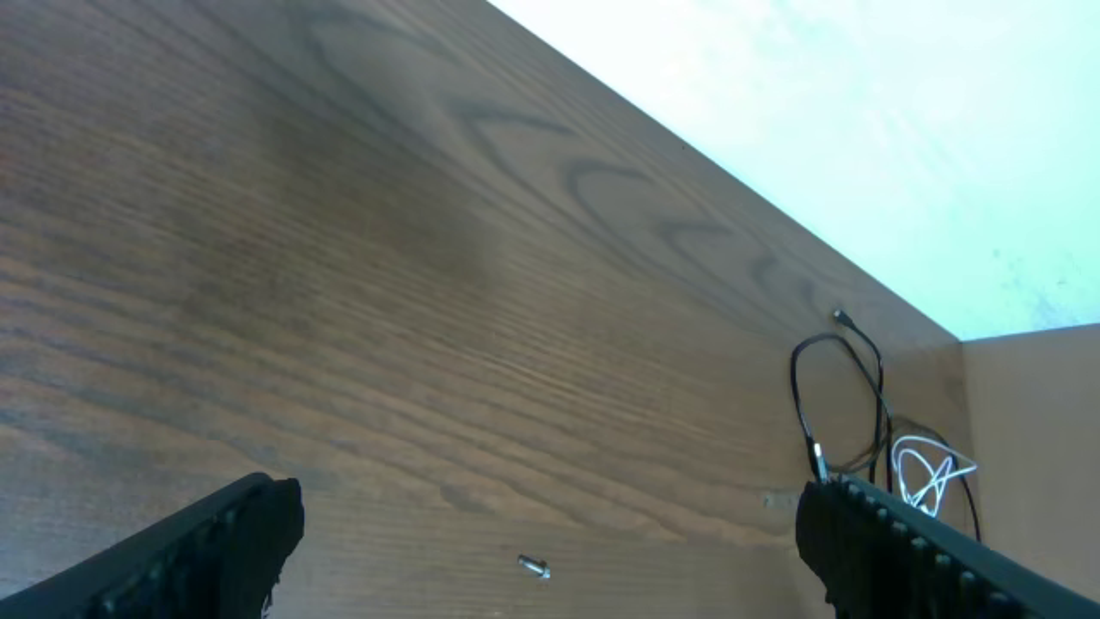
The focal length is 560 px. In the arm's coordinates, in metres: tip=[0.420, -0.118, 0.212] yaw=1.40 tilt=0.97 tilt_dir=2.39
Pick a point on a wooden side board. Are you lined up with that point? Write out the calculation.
Wooden side board: pixel (387, 277)
Going straight down, the gripper lands at: (257, 487)
Error right in the image: about 0.051 m
Error up in the image: about 0.115 m
Image right, in the arm's axes = (cos(yaw), sin(yaw)) = (cos(1.40), sin(1.40)) = (0.170, 0.985)
Image up, in the arm's axes = (-sin(yaw), cos(yaw)) = (-0.985, 0.170)
Move = error right * image right + error up * image up = 0.051 * (0.170, 0.985) + 0.115 * (-0.985, 0.170) = (-0.105, 0.070) m
Target = tip + move = (0.420, -0.118) + (-0.105, 0.070) = (0.315, -0.048) m
Distance to move = sqrt((-0.105)^2 + 0.070^2) = 0.126 m
Lined up (within 0.02 m)? 0.126 >= 0.02, so no
